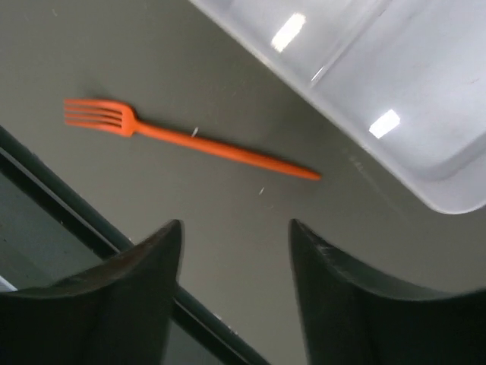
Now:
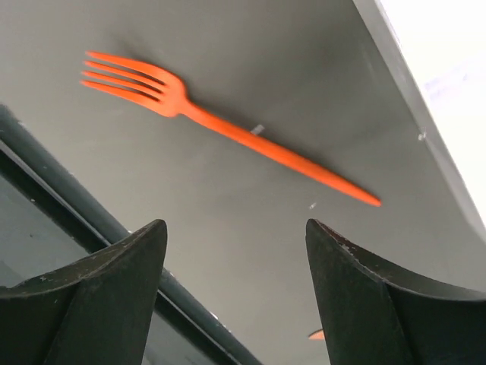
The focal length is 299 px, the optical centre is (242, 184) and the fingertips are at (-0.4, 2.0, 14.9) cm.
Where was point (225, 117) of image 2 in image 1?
[169, 128]
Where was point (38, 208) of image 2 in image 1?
[65, 228]
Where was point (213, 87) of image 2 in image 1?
[152, 107]
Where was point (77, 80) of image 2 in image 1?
[62, 122]
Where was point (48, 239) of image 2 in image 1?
[76, 254]
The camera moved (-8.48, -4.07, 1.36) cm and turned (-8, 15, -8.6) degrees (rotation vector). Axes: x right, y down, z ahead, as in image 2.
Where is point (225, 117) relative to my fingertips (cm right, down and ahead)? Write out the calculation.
In image 1: (169, 128)
Lens distortion: small
Corrected for the turn = (169, 128) rotated by (8, -15, 8.6) degrees = (88, 56)
Shift in x = 88 − 225 = -137 px
Pixels from centre = 88 − 242 = -154 px
Depth = (focal length × move right − pixels from centre × move ahead) / shift = (299 × (-8.48) − (-154) × 1.36) / (-137) = (-2535.52 − (-209.44)) / (-137) = -2326.08 / (-137) = 17.0 cm
Right of the camera = (x − centre x) × depth / focal length = (225 − 242) × 17.0 / 299 = -1.0 cm
Down from the camera = (y − centre y) × depth / focal length = (117 − 184) × 17.0 / 299 = -3.8 cm
Offset = (right, down, depth) − fingertips = (-1.0, -3.8, 17.0) − (-0.4, 2.0, 14.9) = (-0.6, -5.8, 2.1) cm
Between the fingers? no
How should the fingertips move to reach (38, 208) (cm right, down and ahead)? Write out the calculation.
In image 1: (65, 228)
Lens distortion: small
Corrected for the turn = (65, 228) rotated by (8, -15, 8.6) degrees = (-65, 151)
Shift in x = -65 − 38 = -103 px
Pixels from centre = -65 − 242 = -307 px
Depth = (focal length × move right − pixels from centre × move ahead) / shift = (299 × (-8.48) − (-307) × 1.36) / (-103) = (-2535.52 − (-417.52)) / (-103) = -2118 / (-103) = 20.6 cm
Right of the camera ≈ -14.3 cm
Down from the camera ≈ 1.7 cm
Offset = (right, down, depth) − fingertips = (-14.3, 1.7, 20.6) − (-0.4, 2.0, 14.9) = (-13.9, -0.3, 5.7) cm
Between the fingers? no
